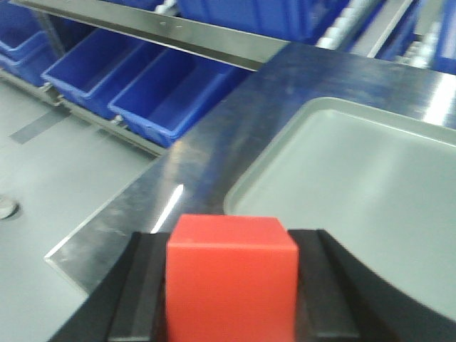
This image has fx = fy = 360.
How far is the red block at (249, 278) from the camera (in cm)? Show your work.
Physical size ≈ 3.3 cm
Edge pixels: (165, 278), (298, 278)
Apparent size = 298 − 165 = 133 px
Depth = focal length × physical size ÷ apparent size = 360 × 3.3 ÷ 133 = 8.9 cm
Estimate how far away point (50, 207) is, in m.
1.47
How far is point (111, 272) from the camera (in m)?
0.09
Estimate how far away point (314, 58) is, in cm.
57.7
